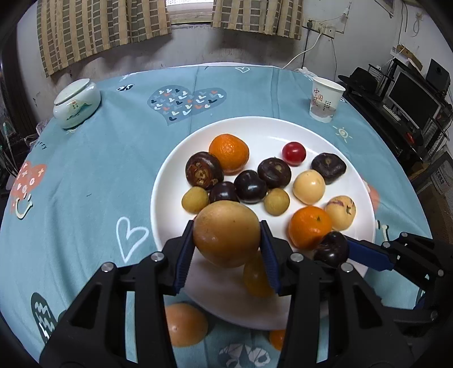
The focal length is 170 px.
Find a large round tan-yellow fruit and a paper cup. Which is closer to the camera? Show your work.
Large round tan-yellow fruit: at (226, 233), depth: about 9.6 cm
Paper cup: at (326, 99), depth: about 27.0 cm
Compare the depths: 9.6 < 27.0
Answer: large round tan-yellow fruit
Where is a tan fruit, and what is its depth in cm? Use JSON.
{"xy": [184, 324], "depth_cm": 9.8}
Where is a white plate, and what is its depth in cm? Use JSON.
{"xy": [283, 127], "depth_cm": 24.0}
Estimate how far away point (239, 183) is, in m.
0.178
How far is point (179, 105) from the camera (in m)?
0.317
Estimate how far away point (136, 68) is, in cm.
75.2
